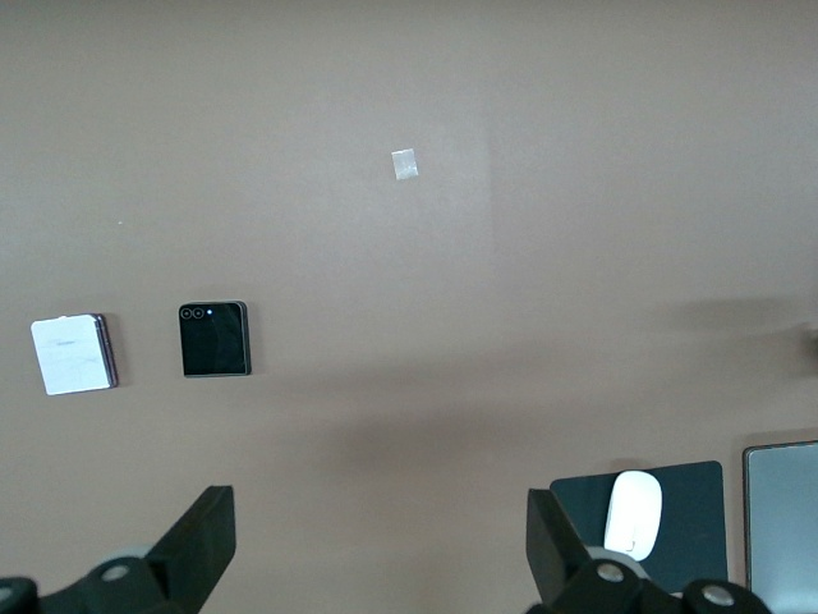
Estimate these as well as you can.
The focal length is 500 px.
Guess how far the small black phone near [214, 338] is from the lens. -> 55.8 cm
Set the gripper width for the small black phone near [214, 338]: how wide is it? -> 7.6 cm
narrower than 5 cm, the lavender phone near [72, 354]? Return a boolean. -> False
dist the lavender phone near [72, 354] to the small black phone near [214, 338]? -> 16.0 cm
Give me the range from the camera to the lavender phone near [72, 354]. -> 55.2 cm
